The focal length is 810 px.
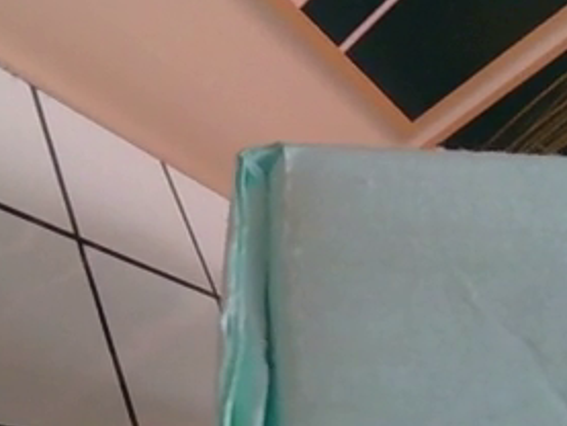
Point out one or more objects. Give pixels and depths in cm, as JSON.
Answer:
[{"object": "paper box", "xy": [555, 377], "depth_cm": 6.8}]

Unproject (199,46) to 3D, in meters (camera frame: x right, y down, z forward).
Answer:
(-0.048, -0.094, 0.461)

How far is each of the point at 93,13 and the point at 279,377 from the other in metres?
0.382

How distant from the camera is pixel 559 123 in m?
0.675

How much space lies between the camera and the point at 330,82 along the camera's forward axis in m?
0.531

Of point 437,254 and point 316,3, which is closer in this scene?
point 437,254

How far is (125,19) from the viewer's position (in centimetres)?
42.7

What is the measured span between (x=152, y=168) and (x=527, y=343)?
1.297 feet

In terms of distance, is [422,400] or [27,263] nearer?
[422,400]

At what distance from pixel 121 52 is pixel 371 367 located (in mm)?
399

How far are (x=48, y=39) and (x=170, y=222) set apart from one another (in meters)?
0.113

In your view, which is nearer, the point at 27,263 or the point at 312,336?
the point at 312,336

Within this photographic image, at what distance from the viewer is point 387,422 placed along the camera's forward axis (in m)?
0.064

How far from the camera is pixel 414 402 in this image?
0.214 ft

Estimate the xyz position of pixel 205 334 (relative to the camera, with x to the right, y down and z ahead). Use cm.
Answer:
(-3.7, 5.8, 37.9)

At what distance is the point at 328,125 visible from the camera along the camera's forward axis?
56.2 centimetres

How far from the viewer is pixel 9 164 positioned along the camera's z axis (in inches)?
12.96

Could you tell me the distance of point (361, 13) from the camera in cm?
49.6
